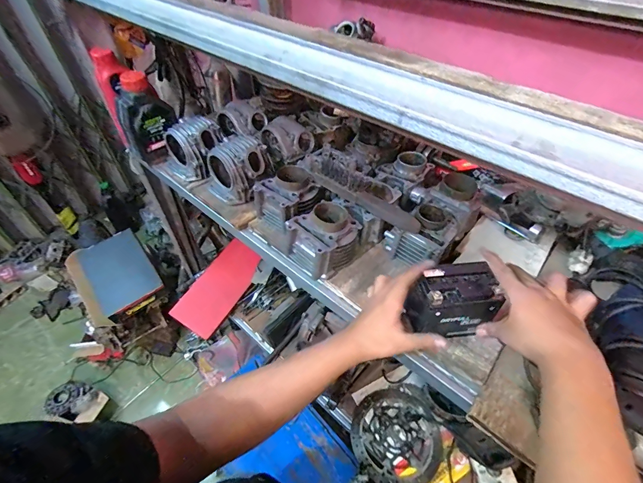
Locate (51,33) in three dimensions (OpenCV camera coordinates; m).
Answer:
(-0.867, -0.668, 1.057)

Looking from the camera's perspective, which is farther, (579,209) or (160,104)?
(160,104)

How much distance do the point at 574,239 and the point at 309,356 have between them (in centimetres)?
58.8

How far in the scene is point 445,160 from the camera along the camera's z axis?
2.612 feet

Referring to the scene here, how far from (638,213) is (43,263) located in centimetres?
235.0

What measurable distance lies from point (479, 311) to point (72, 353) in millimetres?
1743

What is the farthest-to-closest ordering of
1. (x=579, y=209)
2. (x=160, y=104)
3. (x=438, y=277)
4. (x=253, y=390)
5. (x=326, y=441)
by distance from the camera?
(x=326, y=441) → (x=160, y=104) → (x=579, y=209) → (x=438, y=277) → (x=253, y=390)

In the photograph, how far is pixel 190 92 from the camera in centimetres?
102.1

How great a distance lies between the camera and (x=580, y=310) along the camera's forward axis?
1.292 feet

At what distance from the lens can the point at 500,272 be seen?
1.464ft

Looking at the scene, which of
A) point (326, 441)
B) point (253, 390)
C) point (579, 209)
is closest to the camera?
point (253, 390)

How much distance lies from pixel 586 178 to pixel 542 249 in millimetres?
543

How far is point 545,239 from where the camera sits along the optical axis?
2.257 feet

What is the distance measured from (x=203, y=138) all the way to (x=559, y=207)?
2.450 feet

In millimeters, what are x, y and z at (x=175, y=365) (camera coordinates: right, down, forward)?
(-673, 569, 1518)

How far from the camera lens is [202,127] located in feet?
2.419

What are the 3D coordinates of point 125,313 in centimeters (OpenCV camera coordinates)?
(-78.0, 28.6, 131.0)

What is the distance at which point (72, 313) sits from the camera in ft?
5.529

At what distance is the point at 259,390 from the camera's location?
0.416 meters

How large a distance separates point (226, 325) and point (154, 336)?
1.060 ft

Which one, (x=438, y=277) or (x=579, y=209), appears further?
(x=579, y=209)

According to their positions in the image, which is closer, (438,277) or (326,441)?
(438,277)

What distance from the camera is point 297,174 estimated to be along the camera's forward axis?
2.267 feet
